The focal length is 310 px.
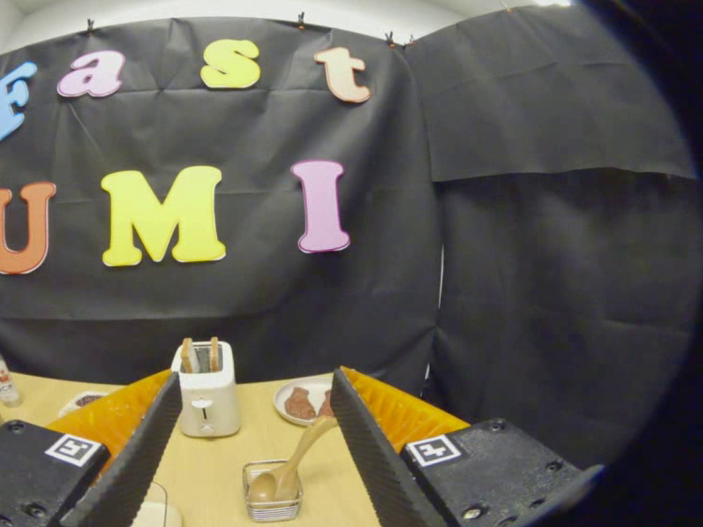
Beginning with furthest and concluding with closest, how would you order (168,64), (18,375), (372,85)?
(372,85), (168,64), (18,375)

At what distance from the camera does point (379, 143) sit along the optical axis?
990 mm

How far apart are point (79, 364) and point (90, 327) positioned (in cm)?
15.6

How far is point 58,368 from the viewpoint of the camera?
516 millimetres

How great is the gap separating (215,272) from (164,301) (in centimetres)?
17.4

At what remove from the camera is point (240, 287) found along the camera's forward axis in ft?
2.615

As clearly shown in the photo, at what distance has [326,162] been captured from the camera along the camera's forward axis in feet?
2.971

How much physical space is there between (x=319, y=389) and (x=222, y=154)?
2.562 feet

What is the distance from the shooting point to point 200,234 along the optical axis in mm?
747

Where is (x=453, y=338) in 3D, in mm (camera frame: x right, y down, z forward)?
(389, 299, 1027)

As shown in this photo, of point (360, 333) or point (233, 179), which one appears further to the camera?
point (360, 333)

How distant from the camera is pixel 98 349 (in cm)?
59.1

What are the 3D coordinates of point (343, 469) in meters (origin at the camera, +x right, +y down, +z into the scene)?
(0.024, 0.404, 0.415)

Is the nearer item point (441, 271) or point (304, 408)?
point (304, 408)

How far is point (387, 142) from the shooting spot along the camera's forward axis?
1.011m

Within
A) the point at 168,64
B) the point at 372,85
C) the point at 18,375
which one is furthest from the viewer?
the point at 372,85

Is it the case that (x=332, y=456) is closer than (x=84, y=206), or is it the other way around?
(x=332, y=456)

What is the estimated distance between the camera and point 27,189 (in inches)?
17.33

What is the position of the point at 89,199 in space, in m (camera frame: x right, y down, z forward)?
(-0.696, -0.207, 0.572)

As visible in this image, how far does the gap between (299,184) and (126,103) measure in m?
0.626

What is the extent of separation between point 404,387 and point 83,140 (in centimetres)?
147.6

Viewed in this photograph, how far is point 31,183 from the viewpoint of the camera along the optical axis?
0.448 metres

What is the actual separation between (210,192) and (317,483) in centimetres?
83.6
